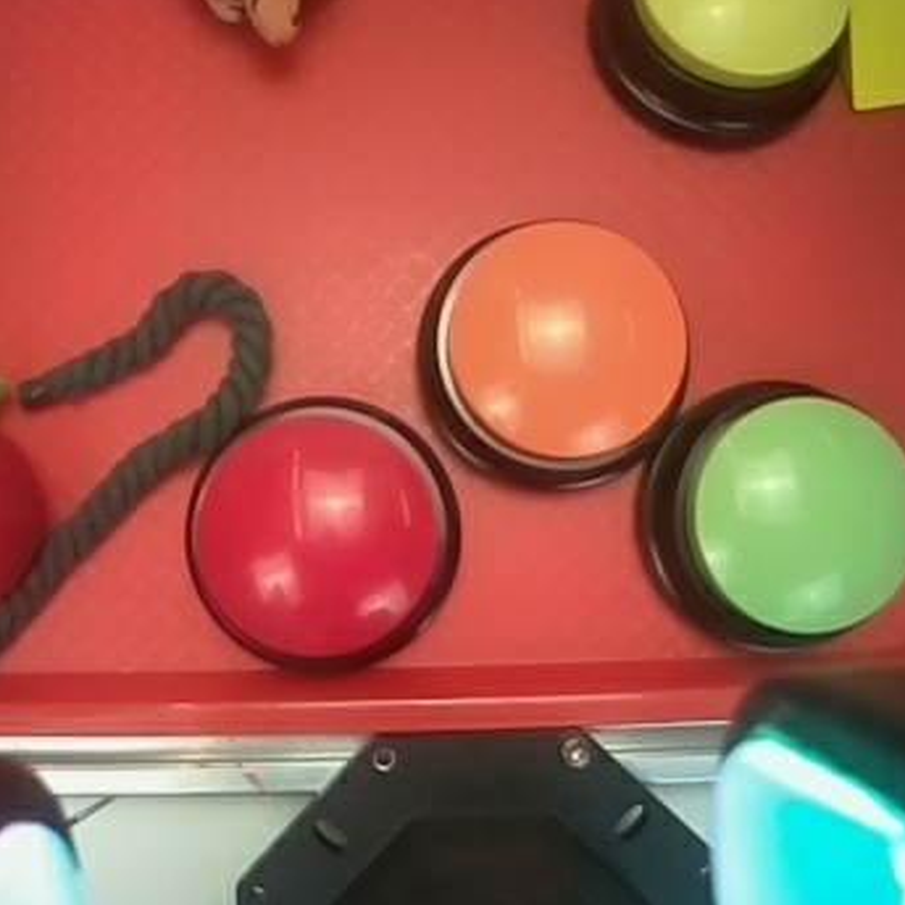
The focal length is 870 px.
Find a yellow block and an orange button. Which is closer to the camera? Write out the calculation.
Yellow block: at (885, 6), depth: about 29.2 cm
Orange button: at (559, 340), depth: about 25.6 cm
Depths: 25.6 < 29.2
Closer: orange button
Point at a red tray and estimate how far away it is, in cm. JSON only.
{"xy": [6, 177], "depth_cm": 28.8}
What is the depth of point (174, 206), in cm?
28.9
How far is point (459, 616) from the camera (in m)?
0.286
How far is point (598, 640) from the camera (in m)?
0.287
